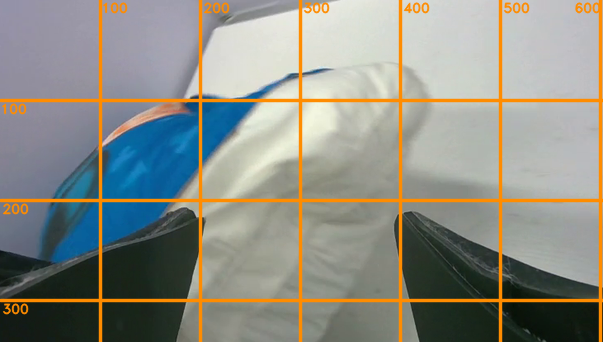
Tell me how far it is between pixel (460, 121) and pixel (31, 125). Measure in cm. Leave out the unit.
73.7
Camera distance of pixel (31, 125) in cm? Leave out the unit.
65.8
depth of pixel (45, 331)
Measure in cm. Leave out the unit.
6.0
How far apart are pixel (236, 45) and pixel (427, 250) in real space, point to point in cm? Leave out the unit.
77.9
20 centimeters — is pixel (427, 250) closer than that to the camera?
Yes
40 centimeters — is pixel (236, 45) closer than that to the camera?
No
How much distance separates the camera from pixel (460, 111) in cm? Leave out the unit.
46.1
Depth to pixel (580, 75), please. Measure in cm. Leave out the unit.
40.2
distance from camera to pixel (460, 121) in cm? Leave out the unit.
45.6
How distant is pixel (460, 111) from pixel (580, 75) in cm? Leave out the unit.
13.1
